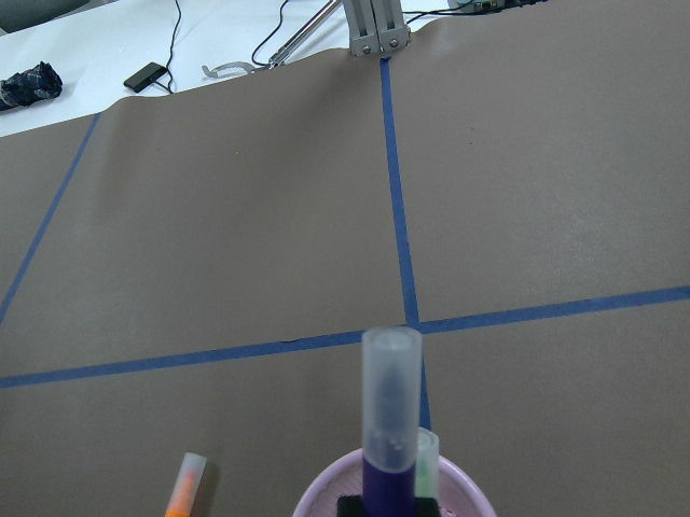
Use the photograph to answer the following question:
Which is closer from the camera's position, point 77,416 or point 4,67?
point 77,416

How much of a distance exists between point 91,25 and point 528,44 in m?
1.041

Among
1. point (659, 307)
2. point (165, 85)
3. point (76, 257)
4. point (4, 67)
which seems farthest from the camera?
point (4, 67)

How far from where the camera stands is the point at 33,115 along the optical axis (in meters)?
0.942

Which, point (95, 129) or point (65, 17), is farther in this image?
point (65, 17)

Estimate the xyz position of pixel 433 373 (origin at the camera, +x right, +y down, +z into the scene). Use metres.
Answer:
(0.061, 0.080, 0.341)

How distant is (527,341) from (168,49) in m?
0.908

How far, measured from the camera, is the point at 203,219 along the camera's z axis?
0.498m

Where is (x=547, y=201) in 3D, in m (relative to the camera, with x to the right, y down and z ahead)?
(0.163, -0.044, 0.403)

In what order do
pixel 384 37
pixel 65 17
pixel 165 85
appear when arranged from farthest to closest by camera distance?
pixel 65 17, pixel 165 85, pixel 384 37

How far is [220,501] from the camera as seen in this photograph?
12.80 inches

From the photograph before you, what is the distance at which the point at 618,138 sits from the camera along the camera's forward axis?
42.3 cm

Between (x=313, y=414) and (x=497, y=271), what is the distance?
6.74 inches

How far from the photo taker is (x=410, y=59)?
0.569m

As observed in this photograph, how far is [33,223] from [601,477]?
0.602 meters

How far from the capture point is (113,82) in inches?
37.03

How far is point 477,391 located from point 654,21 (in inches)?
17.17

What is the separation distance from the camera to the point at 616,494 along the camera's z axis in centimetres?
27.2

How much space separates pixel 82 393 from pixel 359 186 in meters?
0.296

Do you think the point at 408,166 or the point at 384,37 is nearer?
the point at 408,166

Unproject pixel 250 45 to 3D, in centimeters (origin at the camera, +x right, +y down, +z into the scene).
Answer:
(-16.9, -37.9, 89.1)

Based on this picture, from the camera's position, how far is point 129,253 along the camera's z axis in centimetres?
49.5

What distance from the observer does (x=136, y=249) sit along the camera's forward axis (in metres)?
0.497
